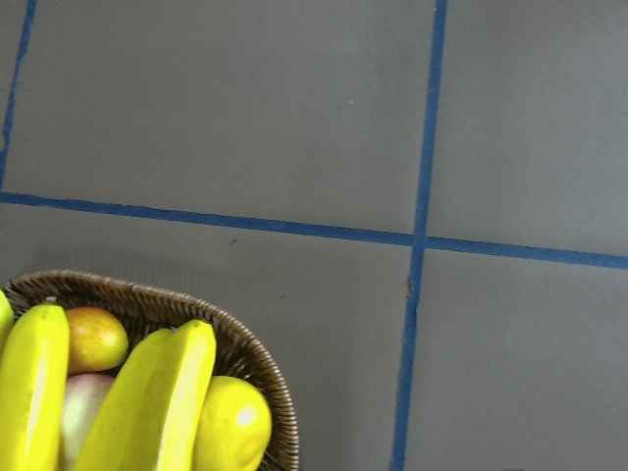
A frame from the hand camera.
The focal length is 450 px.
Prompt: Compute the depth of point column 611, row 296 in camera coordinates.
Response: 14.0 inches

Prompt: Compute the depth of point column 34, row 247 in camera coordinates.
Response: 16.7 inches

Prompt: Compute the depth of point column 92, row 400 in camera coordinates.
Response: 13.3 inches

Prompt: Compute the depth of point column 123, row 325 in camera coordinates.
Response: 15.6 inches

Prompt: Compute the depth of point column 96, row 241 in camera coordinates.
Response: 16.4 inches

